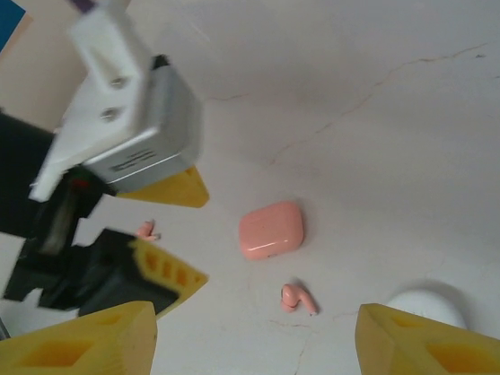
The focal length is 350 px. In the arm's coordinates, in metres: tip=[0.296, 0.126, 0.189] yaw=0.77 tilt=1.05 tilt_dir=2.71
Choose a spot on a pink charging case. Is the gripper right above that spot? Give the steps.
Pink charging case: pixel (272, 229)
Where the gripper would land: (401, 352)
Error right in the image ≈ -0.082 m
Error up in the image ≈ 0.096 m
Image right, in the arm's axes = (cos(yaw), sin(yaw)) = (cos(0.77), sin(0.77)) = (0.718, 0.696)
Image up, in the arm's axes = (-sin(yaw), cos(yaw)) = (-0.696, 0.718)
Move = error right × image right + error up × image up = -0.082 × (0.718, 0.696) + 0.096 × (-0.696, 0.718) = (-0.126, 0.012) m
Target = tip + move = (0.296, 0.126) + (-0.126, 0.012) = (0.170, 0.138) m
Length of the move = √((-0.126)² + 0.012²) = 0.127 m
Lined up (within 0.02 m)? 0.127 ≥ 0.02, so no
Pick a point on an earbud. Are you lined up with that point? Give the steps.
Earbud: pixel (292, 293)
Where the gripper would land: (401, 352)
Error right in the image ≈ -0.071 m
Error up in the image ≈ 0.043 m
Image right, in the arm's axes = (cos(yaw), sin(yaw)) = (cos(0.77), sin(0.77)) = (0.718, 0.696)
Image up, in the arm's axes = (-sin(yaw), cos(yaw)) = (-0.696, 0.718)
Move = error right × image right + error up × image up = -0.071 × (0.718, 0.696) + 0.043 × (-0.696, 0.718) = (-0.081, -0.019) m
Target = tip + move = (0.296, 0.126) + (-0.081, -0.019) = (0.215, 0.107) m
Length of the move = √((-0.081)² + (-0.019)²) = 0.083 m
Lined up (within 0.02 m)? 0.083 ≥ 0.02, so no
